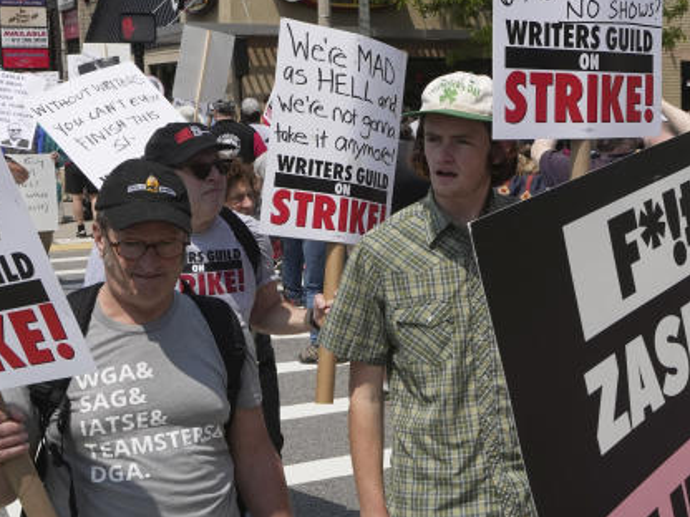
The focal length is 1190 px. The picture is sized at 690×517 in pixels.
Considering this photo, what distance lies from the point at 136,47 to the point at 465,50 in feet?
32.8

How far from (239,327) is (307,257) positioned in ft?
22.8

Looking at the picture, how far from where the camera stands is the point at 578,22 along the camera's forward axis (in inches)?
182

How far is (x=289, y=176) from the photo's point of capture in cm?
569

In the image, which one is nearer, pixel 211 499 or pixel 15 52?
pixel 211 499

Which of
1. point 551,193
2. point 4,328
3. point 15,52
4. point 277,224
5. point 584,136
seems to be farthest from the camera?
point 15,52

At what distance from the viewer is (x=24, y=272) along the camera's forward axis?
112 inches

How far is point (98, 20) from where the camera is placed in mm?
41536

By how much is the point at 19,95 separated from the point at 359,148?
21.0ft

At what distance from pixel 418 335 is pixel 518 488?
18.8 inches

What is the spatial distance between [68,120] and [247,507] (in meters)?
3.22

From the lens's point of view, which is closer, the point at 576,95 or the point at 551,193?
the point at 551,193

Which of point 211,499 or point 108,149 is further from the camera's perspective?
point 108,149

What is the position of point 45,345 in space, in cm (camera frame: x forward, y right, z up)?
(281, -67, -20)

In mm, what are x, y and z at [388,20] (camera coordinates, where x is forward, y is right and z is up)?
(31286, 1174, 6172)

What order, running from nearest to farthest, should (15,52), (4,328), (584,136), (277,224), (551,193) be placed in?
(551,193), (4,328), (584,136), (277,224), (15,52)

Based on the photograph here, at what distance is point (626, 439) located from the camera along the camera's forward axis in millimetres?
1326

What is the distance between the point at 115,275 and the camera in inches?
121

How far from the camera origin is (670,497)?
1.42 metres

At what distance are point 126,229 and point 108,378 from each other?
0.37m

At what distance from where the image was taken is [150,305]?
9.98 ft

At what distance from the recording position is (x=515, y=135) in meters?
3.92

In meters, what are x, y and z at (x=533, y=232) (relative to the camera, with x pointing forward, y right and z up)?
(1.20, 0.19, 0.03)
